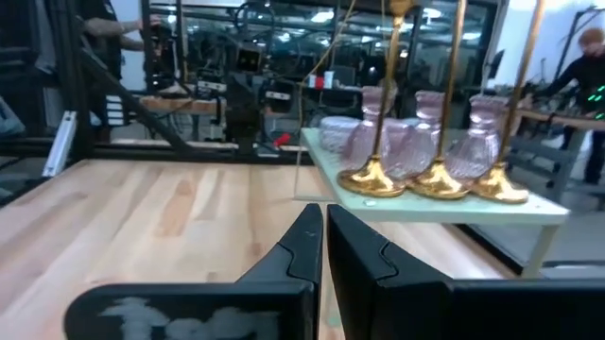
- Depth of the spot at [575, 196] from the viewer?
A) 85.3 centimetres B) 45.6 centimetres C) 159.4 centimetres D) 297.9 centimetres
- D)
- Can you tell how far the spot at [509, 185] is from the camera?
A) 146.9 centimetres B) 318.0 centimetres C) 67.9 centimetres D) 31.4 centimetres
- D)
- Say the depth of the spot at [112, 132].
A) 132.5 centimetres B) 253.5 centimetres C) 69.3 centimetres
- C)
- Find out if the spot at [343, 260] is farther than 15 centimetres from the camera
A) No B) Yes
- A)
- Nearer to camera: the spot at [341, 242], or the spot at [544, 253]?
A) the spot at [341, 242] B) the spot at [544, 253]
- A)
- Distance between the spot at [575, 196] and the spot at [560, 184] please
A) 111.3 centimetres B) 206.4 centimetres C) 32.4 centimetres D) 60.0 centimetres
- C)
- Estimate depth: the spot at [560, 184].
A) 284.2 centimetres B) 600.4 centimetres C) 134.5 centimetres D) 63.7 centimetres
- A)
